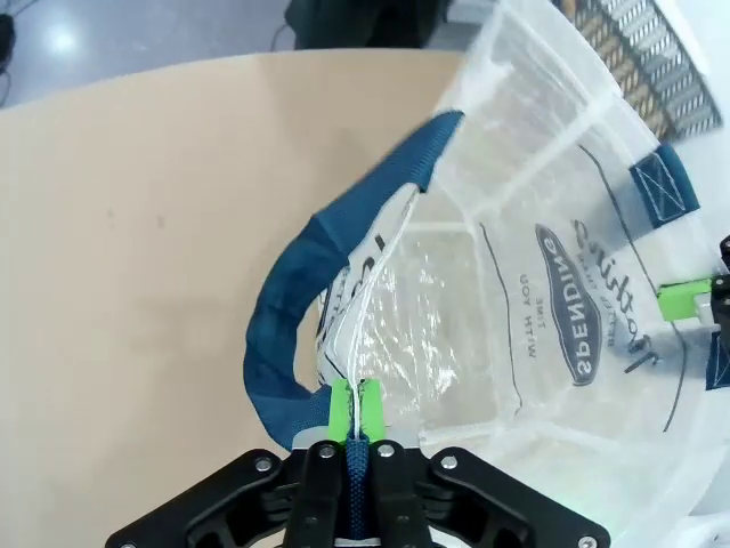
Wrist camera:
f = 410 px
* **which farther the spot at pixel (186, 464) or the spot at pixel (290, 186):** The spot at pixel (290, 186).
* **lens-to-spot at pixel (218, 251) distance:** 389mm.
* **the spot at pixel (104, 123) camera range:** 373mm.
